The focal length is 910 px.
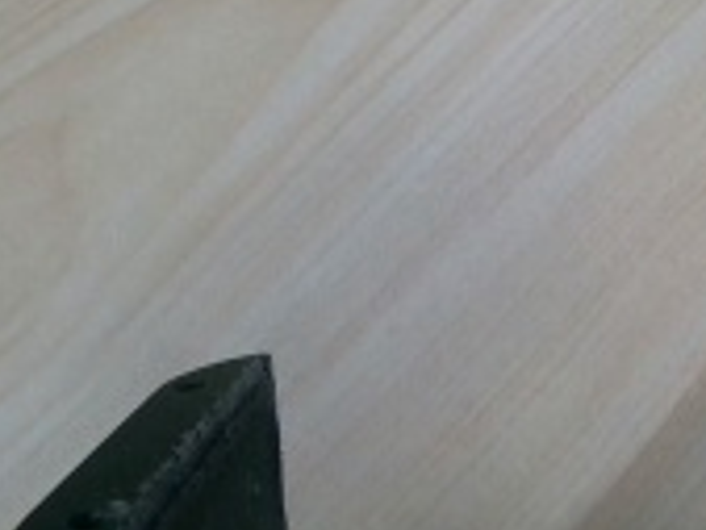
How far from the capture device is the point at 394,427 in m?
0.139

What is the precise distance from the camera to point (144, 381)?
0.146 metres

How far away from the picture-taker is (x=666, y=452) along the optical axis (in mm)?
132

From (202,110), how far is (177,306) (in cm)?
3.6

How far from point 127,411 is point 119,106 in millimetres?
55

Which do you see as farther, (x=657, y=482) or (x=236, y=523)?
(x=657, y=482)

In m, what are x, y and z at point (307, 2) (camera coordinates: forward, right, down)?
(0.173, -0.007, -0.047)

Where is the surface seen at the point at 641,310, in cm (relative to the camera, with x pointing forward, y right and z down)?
(14.1, 4.7, 0.7)

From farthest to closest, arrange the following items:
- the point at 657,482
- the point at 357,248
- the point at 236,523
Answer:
1. the point at 357,248
2. the point at 657,482
3. the point at 236,523

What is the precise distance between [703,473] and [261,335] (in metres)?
0.072

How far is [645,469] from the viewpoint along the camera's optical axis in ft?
0.430

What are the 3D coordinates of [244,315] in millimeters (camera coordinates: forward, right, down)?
(149, -16, 8)

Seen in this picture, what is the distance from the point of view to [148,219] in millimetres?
158

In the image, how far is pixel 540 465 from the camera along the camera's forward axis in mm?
133

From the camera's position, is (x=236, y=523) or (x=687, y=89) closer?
(x=236, y=523)

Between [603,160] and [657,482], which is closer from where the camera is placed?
[657,482]

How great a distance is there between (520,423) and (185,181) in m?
0.069

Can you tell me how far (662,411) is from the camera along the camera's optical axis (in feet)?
0.441

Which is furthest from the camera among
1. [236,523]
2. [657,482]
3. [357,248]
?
[357,248]

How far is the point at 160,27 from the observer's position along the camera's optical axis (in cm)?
17.3

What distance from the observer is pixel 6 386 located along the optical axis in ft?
0.487

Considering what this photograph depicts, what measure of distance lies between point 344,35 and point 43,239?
0.062 metres
